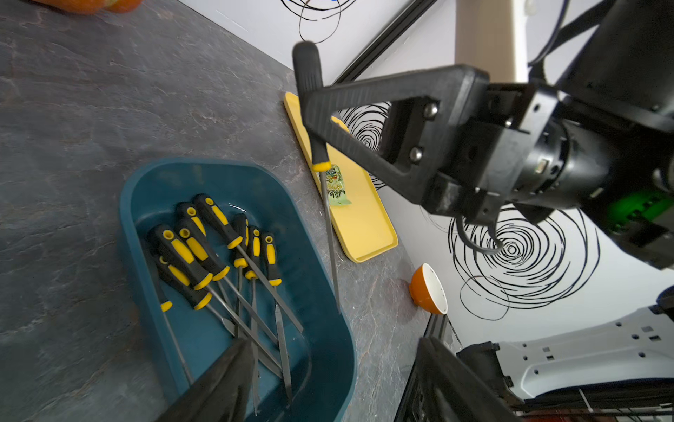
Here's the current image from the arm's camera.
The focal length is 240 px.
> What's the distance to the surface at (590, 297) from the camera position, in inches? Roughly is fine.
Around 22 in.
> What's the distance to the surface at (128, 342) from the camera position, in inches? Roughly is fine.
Around 7 in.
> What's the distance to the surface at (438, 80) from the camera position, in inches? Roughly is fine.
Around 4 in.
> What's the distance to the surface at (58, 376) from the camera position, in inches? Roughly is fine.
Around 6 in.
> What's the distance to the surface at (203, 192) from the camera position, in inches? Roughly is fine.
Around 10 in.
